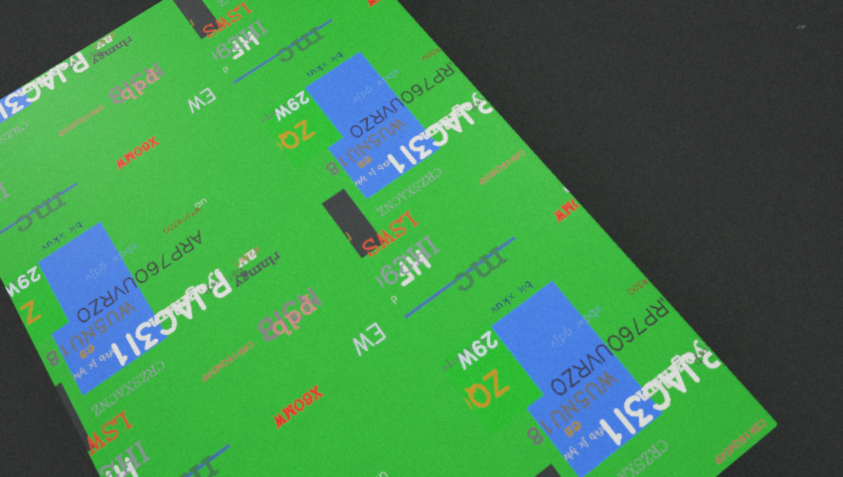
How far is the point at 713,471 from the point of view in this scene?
6.54 inches

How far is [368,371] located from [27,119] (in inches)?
5.72

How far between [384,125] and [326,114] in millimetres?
19

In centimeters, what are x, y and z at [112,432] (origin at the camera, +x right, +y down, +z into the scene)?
(-8.6, 5.4, 18.1)

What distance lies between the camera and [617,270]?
0.608 ft

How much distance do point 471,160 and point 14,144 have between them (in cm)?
15.1

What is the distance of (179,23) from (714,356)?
0.20 m

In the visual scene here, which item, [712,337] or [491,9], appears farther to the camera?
[491,9]

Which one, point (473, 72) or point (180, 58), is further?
point (473, 72)

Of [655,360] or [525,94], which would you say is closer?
[655,360]

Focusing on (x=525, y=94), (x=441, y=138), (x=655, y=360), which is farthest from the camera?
(x=525, y=94)

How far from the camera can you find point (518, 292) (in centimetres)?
18.5

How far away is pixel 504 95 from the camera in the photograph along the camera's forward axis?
0.786ft

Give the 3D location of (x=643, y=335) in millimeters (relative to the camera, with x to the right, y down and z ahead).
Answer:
(61, 27, 179)

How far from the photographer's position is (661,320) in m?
0.18

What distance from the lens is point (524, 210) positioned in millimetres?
193

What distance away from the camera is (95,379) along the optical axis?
187 mm

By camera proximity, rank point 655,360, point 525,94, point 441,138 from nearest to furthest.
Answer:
point 655,360
point 441,138
point 525,94

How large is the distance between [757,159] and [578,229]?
0.08 m

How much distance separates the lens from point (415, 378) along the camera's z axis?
180 mm

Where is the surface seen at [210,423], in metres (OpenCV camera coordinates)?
(-0.059, 0.052, 0.180)

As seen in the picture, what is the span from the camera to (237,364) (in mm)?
185

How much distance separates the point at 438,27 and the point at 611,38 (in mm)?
66
